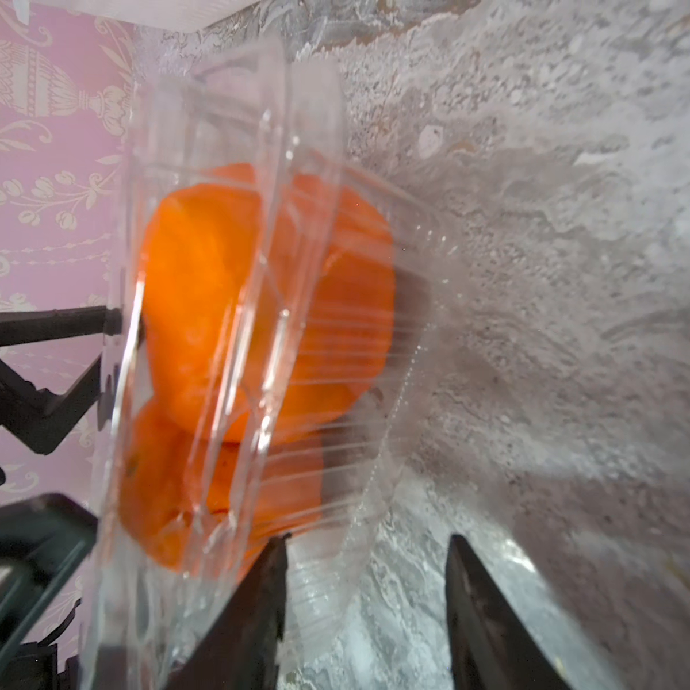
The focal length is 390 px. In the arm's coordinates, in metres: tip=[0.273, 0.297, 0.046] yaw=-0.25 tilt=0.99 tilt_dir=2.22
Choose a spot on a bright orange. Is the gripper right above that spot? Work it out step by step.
Bright orange: pixel (200, 236)
Going straight down, the gripper lands at: (450, 525)
Offset right in the image: about -0.012 m
Offset up in the image: about 0.070 m
Image right, in the arm's axes = (cos(yaw), sin(yaw)) = (cos(-0.25), sin(-0.25)) = (0.969, -0.247)
Image up, in the arm's axes = (-sin(yaw), cos(yaw)) = (0.247, 0.969)
Move = offset right * image right + offset up * image up = -0.012 * (0.969, -0.247) + 0.070 * (0.247, 0.969) = (0.006, 0.071) m
Goal = tip + move = (0.273, 0.297) + (0.006, 0.071) = (0.279, 0.368) m
Length of the move = sqrt(0.006^2 + 0.071^2) = 0.071 m
Lined up (within 0.02 m)? 0.071 >= 0.02, so no
